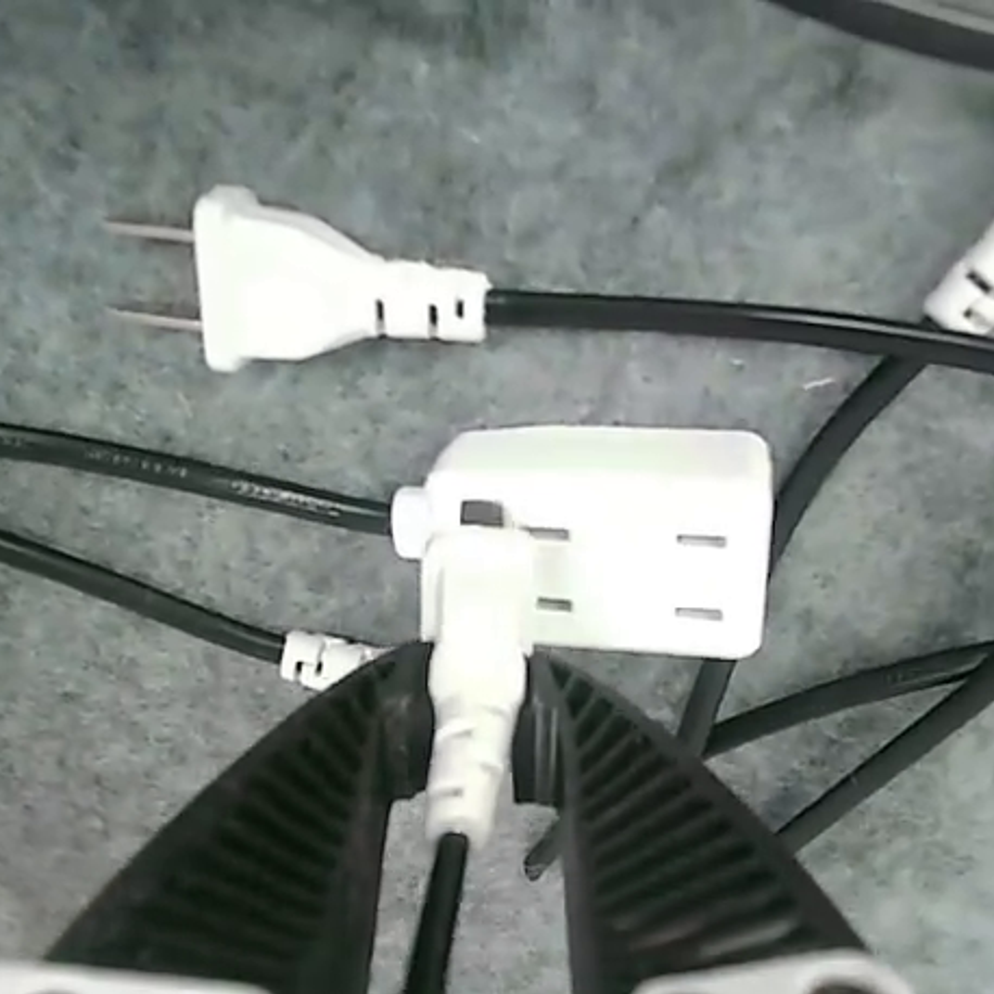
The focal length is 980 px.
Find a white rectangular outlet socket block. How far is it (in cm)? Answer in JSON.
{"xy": [647, 521], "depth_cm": 14.2}
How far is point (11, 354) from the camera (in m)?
0.153
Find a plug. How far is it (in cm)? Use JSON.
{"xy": [291, 291], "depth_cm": 13.8}
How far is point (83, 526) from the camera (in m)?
0.168
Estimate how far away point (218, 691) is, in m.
0.183
